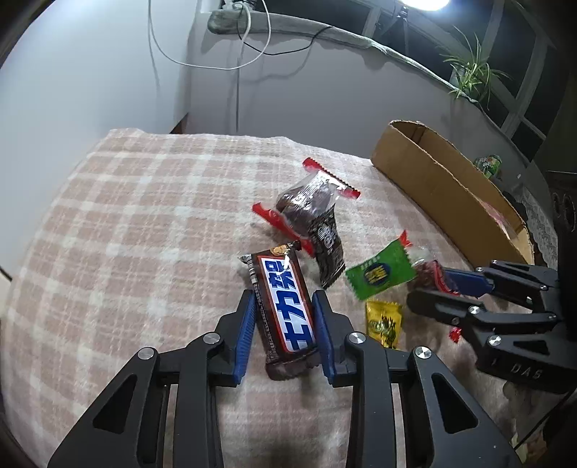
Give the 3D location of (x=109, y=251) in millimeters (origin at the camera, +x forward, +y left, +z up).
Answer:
(121, 124, -8)

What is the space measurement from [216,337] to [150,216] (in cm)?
11.6

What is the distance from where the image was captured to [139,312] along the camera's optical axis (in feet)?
0.34

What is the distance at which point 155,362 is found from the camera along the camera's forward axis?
0.06m

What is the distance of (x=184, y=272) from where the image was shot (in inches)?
5.06

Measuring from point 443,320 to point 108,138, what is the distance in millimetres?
367

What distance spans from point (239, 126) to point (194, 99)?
0.17m

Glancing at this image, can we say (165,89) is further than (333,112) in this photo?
No

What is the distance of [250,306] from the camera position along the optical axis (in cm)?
10.5

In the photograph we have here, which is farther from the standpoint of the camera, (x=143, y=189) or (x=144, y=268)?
(x=143, y=189)

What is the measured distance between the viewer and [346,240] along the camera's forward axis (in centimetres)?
17.3

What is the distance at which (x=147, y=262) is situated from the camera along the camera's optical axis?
12.5 centimetres

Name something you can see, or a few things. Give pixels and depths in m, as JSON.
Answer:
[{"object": "checked blanket", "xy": [126, 216], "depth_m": 0.141}, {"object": "chocolate bar", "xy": [283, 306], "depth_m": 0.108}]

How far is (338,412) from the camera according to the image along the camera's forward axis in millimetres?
92

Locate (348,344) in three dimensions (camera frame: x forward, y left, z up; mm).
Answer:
(75, -24, -40)

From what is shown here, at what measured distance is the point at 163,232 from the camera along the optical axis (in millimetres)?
141

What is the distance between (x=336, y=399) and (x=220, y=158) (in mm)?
219
